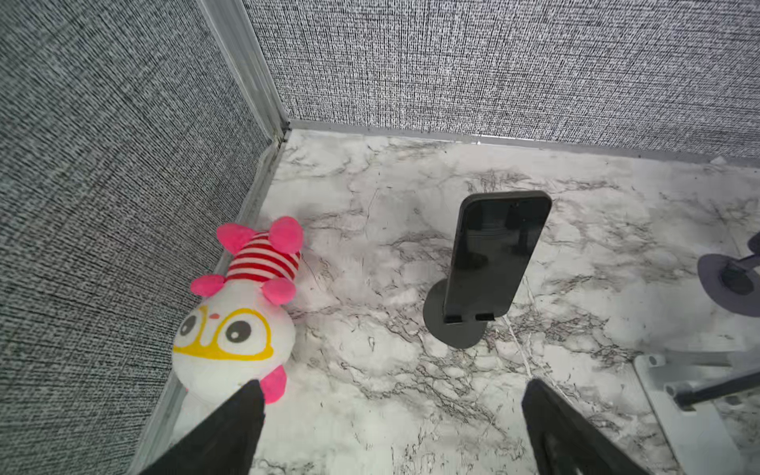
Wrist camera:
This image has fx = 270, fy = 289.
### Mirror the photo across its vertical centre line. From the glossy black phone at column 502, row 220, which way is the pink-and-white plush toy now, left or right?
Right.

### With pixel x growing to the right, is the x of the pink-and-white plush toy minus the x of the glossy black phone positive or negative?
Negative.

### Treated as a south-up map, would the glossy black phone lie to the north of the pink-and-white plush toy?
No.

